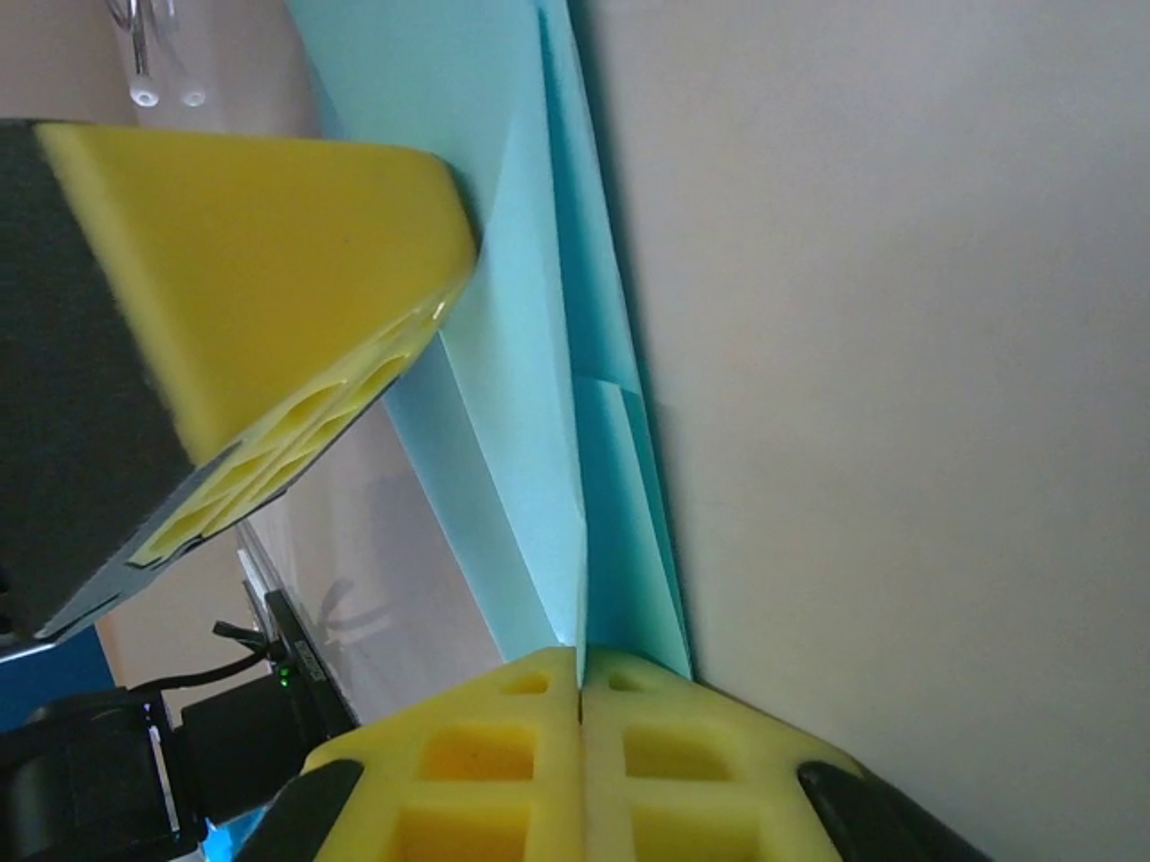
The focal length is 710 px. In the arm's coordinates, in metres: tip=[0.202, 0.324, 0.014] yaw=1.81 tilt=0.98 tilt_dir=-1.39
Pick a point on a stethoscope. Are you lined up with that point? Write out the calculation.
Stethoscope: pixel (146, 26)
Spot straight below the gripper: (615, 667)
Error right in the picture: about -0.364 m
Error up in the picture: about 0.109 m
Picture right, in the arm's axes = (cos(yaw), sin(yaw)) = (cos(1.81), sin(1.81)) = (-0.237, 0.972)
Picture up, in the arm's axes = (-sin(yaw), cos(yaw)) = (-0.972, -0.237)
Move = error right * picture right + error up * picture up = -0.364 * (-0.237, 0.972) + 0.109 * (-0.972, -0.237) = (-0.020, -0.380) m
Goal = tip + move = (0.202, 0.324) + (-0.020, -0.380) = (0.182, -0.056) m
Length of the move = sqrt((-0.020)^2 + (-0.380)^2) = 0.381 m
Lined up (within 0.02 m)? 0.381 >= 0.02, so no
